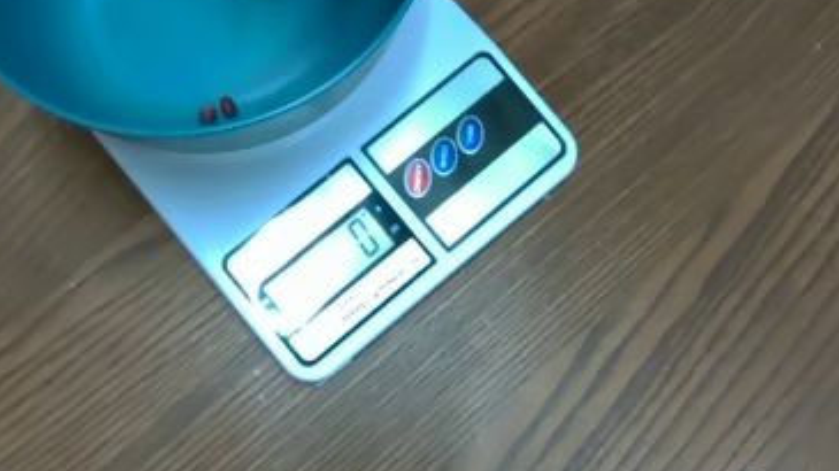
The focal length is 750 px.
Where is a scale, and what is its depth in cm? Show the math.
Location: (327, 221)
Edges: (203, 265), (483, 35)
Apparent span = sqrt((483 - 203)^2 + (265 - 35)^2) = 362 px
Physical span ≈ 15.1 cm
Distance = focal length * physical span / apparent span = 750 * 15.1 / 362 = 31.3 cm
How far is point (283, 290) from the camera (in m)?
0.297
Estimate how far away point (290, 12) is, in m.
0.302
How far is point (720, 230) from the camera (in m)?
0.317
